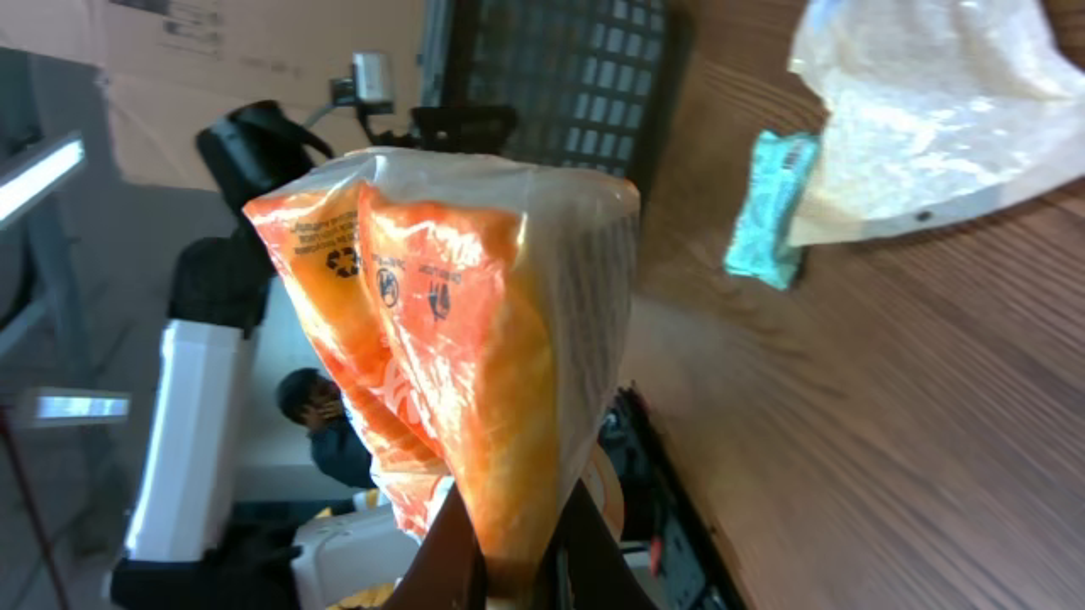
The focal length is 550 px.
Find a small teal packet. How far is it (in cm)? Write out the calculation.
Location: (763, 260)
Endpoints: (758, 276), (795, 134)
Apparent size = √((795 - 758)² + (276 - 134)²) = 147 px
Real size ≈ 11.2 cm
Depth = focal length × real size / apparent size = 550 × 11.2 / 147 = 41.9 cm
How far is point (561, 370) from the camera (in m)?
0.069
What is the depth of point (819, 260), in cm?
40.8
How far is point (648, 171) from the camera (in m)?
0.667
